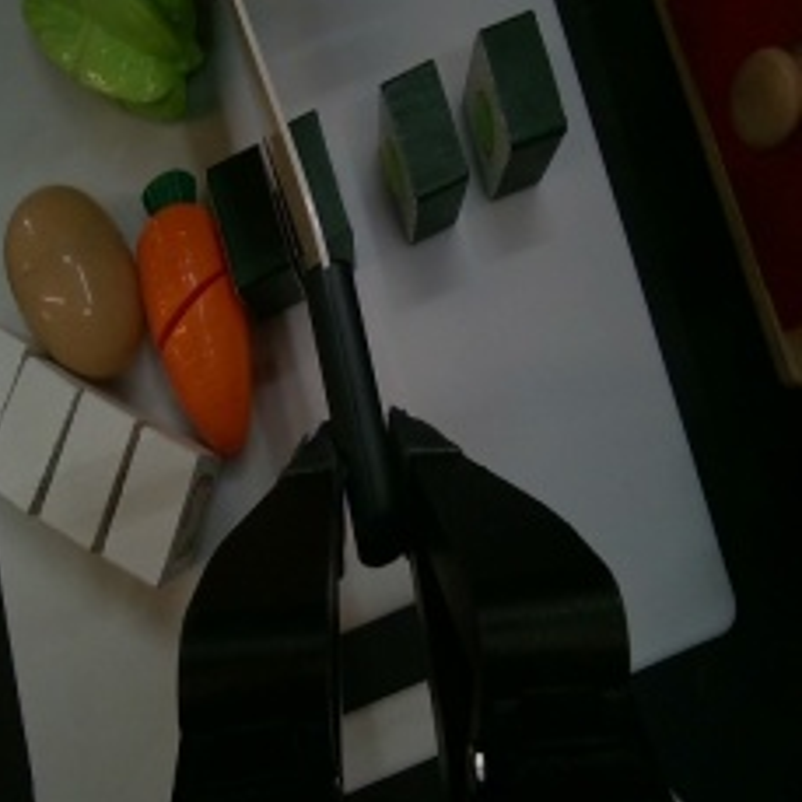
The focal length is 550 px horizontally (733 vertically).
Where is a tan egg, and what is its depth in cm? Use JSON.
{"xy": [68, 257], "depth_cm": 21.1}
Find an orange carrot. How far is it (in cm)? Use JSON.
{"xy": [194, 320], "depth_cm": 21.4}
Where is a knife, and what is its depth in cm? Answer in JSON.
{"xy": [358, 397], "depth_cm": 12.1}
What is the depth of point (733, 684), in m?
0.22
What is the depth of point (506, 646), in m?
0.07
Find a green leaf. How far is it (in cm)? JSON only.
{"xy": [117, 12], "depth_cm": 22.0}
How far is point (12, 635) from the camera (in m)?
0.23
